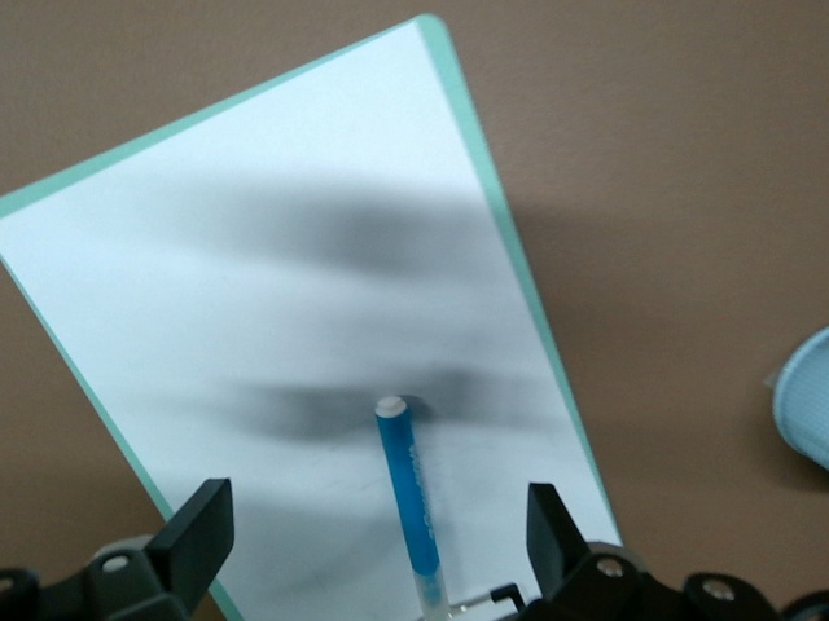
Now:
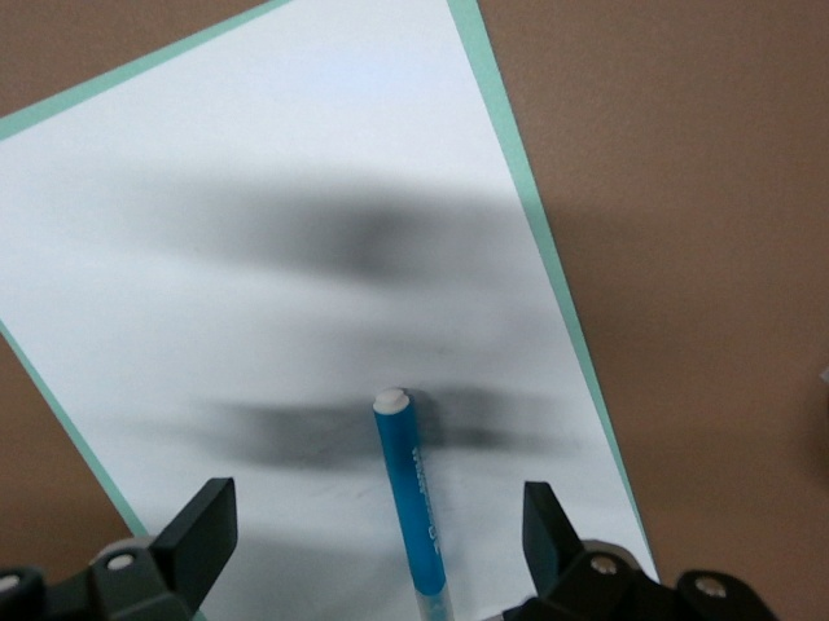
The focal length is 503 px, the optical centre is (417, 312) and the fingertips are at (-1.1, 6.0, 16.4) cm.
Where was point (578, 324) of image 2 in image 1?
[543, 314]
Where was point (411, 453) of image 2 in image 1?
[407, 450]
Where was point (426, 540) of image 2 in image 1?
[422, 526]
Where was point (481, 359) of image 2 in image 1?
[464, 344]
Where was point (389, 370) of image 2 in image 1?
[385, 357]
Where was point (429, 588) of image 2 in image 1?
[425, 569]
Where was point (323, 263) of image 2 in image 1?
[325, 261]
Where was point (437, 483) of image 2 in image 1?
[427, 456]
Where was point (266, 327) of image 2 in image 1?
[275, 316]
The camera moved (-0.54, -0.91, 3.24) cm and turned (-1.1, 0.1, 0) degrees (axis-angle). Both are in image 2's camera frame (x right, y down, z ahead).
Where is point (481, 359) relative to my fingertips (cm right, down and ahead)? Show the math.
Same point in image 1: (464, 344)
Lens distortion: small
Corrected for the turn = (464, 344) rotated by (1.1, -0.1, 0) degrees = (463, 334)
Parallax in y = 334 - 359 = -25 px
Pixels from centre = 334 - 312 = 22 px
Depth = (focal length × move down - pixels from centre × move ahead) / parallax = (503 × (-0.91) - 22 × 3.24) / (-25) = (-457.73 - 71.28) / (-25) = -529.01 / (-25) = 21.2 cm
Right of the camera = (x - centre x) × depth / focal length = (481 - 417) × 21.2 / 503 = 2.7 cm
Down from the camera = (y - centre y) × depth / focal length = (359 - 312) × 21.2 / 503 = 2.0 cm
Offset = (right, down, depth) - fingertips = (2.7, 2.0, 21.2) - (-1.1, 6.0, 16.4) = (3.8, -4.0, 4.8) cm
Would the fingertips close on that exact spot? no
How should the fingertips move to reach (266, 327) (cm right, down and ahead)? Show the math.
Same point in image 1: (275, 316)
Lens distortion: small
Corrected for the turn = (275, 316) rotated by (1.1, -0.1, 0) degrees = (274, 306)
Parallax in y = 306 - 327 = -21 px
Pixels from centre = 306 - 312 = -6 px
Depth = (focal length × move down - pixels from centre × move ahead) / parallax = (503 × (-0.91) - (-6) × 3.24) / (-21) = (-457.73 - (-19.44)) / (-21) = -438.29 / (-21) = 20.9 cm
Right of the camera = (x - centre x) × depth / focal length = (266 - 417) × 20.9 / 503 = -6.3 cm
Down from the camera = (y - centre y) × depth / focal length = (327 - 312) × 20.9 / 503 = 0.6 cm
Offset = (right, down, depth) - fingertips = (-6.3, 0.6, 20.9) - (-1.1, 6.0, 16.4) = (-5.2, -5.4, 4.5) cm
Would the fingertips close on that exact spot? no
